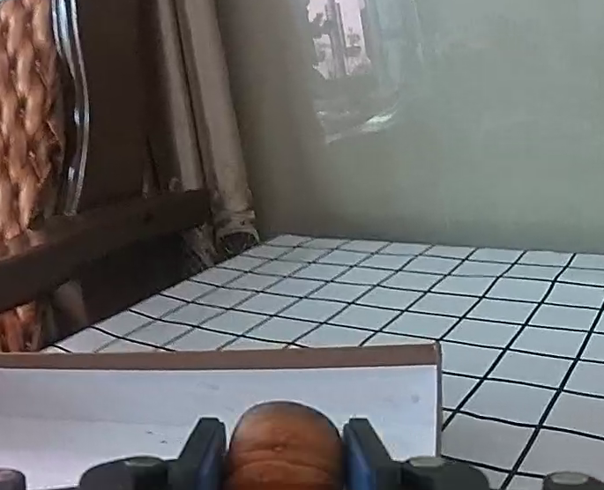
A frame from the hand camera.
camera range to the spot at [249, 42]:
738 millimeters.
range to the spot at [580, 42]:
526 millimeters.
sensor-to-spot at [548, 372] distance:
360 millimeters.
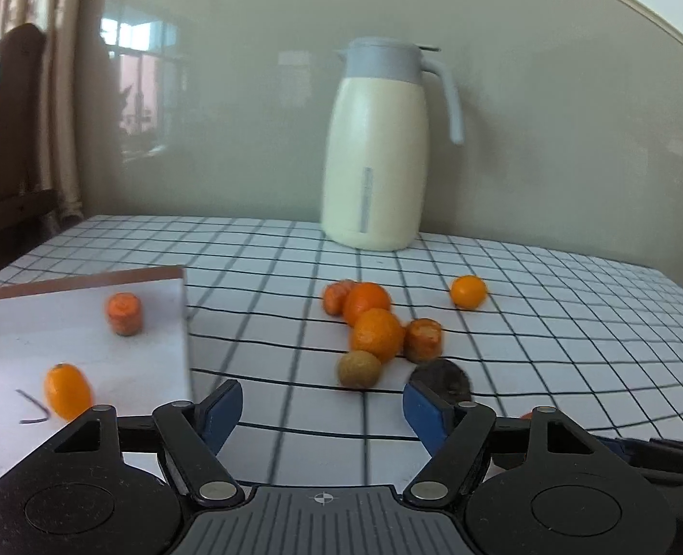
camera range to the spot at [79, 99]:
482 millimeters.
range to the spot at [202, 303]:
303 millimeters.
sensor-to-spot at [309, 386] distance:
222 millimeters.
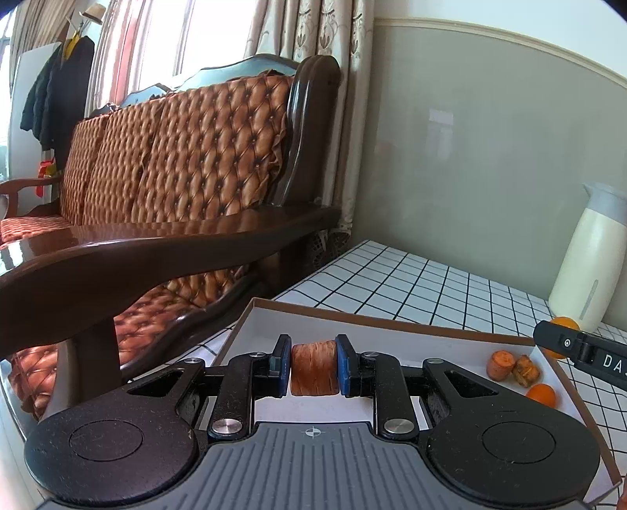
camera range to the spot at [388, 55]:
525 millimeters.
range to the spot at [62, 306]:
175 millimeters.
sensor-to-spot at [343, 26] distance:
491 millimeters.
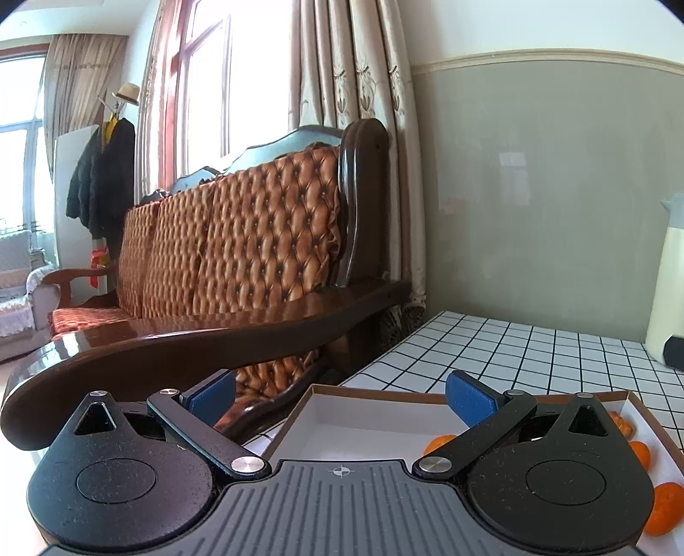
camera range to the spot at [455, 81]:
542 millimeters.
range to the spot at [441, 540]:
40 millimeters.
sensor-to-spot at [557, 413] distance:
77 millimeters.
